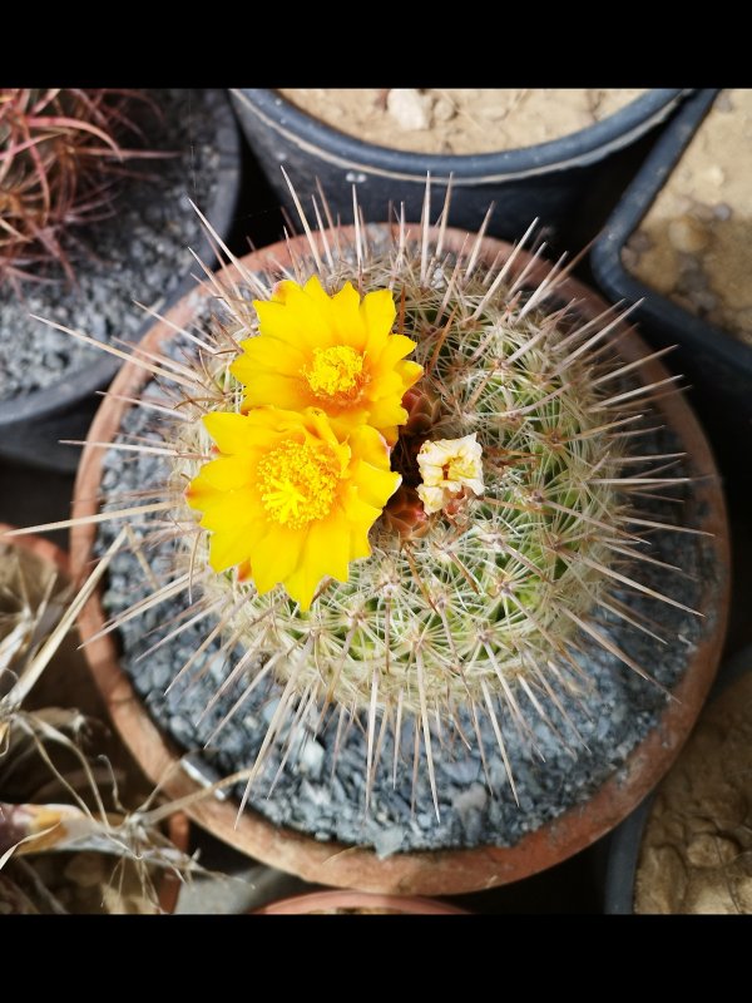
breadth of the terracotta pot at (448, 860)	0.168 metres
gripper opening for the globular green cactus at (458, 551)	0.111 metres
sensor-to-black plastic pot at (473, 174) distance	0.369 metres
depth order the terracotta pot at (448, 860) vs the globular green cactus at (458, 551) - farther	The terracotta pot
